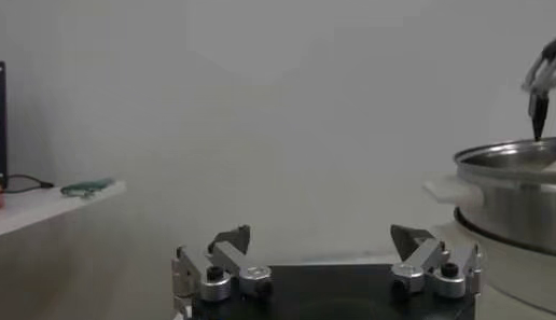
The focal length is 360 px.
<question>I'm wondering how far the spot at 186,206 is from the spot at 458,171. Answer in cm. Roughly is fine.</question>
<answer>56 centimeters.</answer>
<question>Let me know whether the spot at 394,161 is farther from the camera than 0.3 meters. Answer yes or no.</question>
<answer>Yes.</answer>
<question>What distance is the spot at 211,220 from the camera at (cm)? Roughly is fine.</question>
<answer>77 centimeters.</answer>
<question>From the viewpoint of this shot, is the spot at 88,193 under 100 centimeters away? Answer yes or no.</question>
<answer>Yes.</answer>
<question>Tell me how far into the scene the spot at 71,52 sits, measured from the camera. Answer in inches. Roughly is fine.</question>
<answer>30 inches.</answer>
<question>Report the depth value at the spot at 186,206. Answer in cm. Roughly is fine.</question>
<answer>77 centimeters.</answer>
